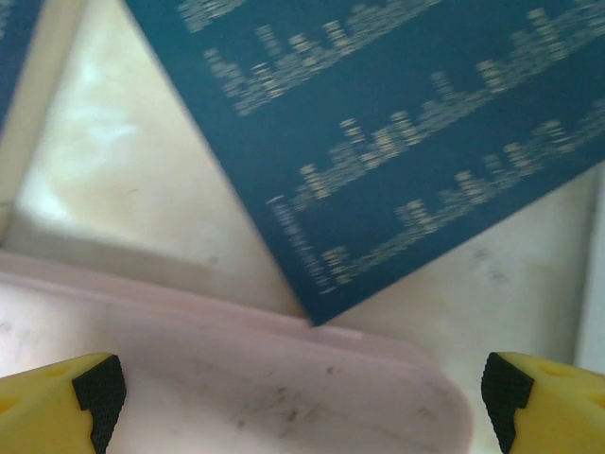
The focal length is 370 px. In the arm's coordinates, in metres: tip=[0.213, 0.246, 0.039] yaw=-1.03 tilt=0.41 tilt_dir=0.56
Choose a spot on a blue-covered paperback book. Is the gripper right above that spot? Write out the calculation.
Blue-covered paperback book: pixel (376, 130)
Where the gripper would land: (305, 336)
Offset right in the picture ≈ 0.022 m
Offset up in the picture ≈ 0.065 m
Picture right, in the arm's axes = (cos(yaw), sin(yaw)) = (cos(-1.03), sin(-1.03)) = (0.515, -0.857)
Picture up, in the arm's axes = (-sin(yaw), cos(yaw)) = (0.857, 0.515)
Move = offset right × picture right + offset up × picture up = 0.022 × (0.515, -0.857) + 0.065 × (0.857, 0.515) = (0.067, 0.015) m
Target = tip + move = (0.213, 0.246) + (0.067, 0.015) = (0.280, 0.261) m
Distance to move = √(0.067² + 0.015²) = 0.069 m
Lined up (within 0.02 m)? 0.069 ≥ 0.02, so no
